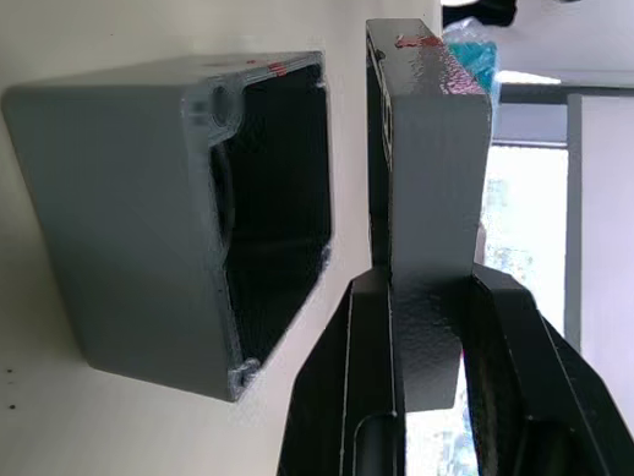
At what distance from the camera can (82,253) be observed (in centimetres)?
10.0

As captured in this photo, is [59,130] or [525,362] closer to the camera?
[525,362]

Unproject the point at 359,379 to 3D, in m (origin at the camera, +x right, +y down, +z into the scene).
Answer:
(0.006, 0.019, 0.065)

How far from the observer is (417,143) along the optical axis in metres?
0.074

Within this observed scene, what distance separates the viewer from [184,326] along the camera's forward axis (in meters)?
0.101

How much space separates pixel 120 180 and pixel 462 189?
61mm

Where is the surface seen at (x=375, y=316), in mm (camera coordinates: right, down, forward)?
(9, 13, 77)

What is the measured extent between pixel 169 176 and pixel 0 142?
3.3 centimetres

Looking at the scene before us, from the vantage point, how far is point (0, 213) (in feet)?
0.298

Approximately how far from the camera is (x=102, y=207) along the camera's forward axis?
94mm

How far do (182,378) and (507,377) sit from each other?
0.072 meters

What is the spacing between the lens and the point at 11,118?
0.299ft

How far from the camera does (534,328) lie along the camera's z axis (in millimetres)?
70

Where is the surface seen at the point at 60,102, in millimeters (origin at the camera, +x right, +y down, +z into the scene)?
(-45, -24, 88)

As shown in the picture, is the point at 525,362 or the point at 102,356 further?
the point at 102,356

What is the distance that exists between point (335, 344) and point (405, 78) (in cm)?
4.6

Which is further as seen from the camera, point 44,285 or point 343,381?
point 44,285

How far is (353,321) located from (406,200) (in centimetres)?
2.2

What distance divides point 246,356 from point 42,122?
0.065 meters

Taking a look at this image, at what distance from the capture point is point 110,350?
110 millimetres

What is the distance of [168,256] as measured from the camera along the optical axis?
94mm
